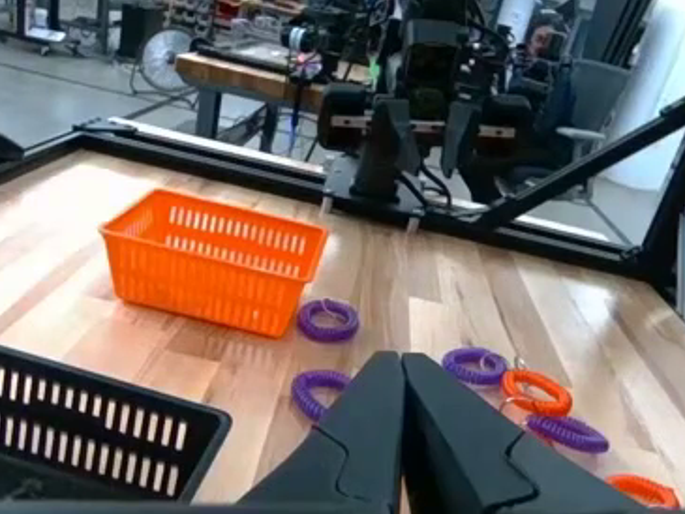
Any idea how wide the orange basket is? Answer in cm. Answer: 14.3 centimeters
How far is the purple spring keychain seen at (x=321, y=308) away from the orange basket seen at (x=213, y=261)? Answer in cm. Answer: 11.9 centimeters
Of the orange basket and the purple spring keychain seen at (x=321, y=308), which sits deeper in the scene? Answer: the purple spring keychain
